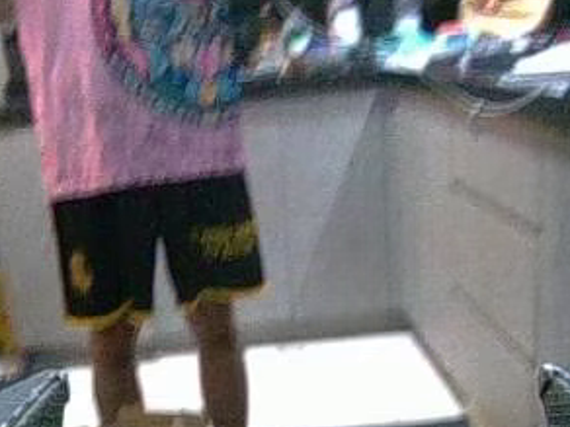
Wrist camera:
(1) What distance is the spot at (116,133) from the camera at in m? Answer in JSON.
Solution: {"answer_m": 1.22}
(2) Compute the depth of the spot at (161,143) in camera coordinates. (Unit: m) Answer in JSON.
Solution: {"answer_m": 1.25}
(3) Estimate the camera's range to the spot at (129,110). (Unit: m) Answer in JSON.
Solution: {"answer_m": 1.23}
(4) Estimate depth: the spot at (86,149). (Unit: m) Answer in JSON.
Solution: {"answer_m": 1.22}
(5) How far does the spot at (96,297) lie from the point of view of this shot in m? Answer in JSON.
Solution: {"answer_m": 1.29}
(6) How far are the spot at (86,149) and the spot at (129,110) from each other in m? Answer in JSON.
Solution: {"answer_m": 0.09}
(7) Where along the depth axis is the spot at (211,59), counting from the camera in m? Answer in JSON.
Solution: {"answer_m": 1.30}
